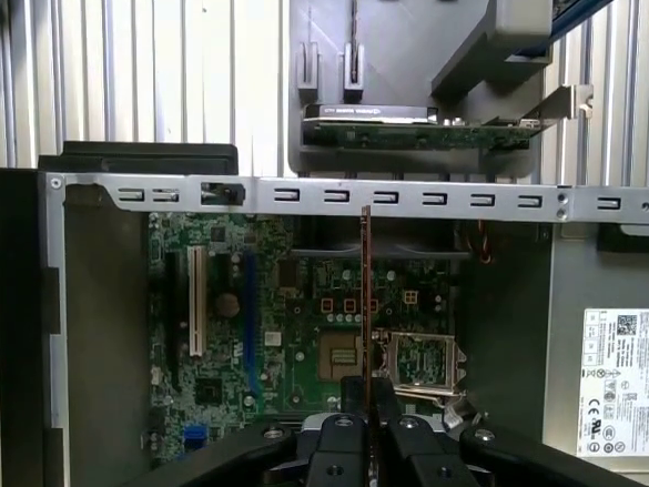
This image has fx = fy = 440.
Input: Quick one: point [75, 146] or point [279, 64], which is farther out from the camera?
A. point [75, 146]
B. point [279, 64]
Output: B
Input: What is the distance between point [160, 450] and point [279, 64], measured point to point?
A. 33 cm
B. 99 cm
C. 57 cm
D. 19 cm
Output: A
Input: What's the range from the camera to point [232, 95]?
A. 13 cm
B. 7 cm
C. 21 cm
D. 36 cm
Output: D
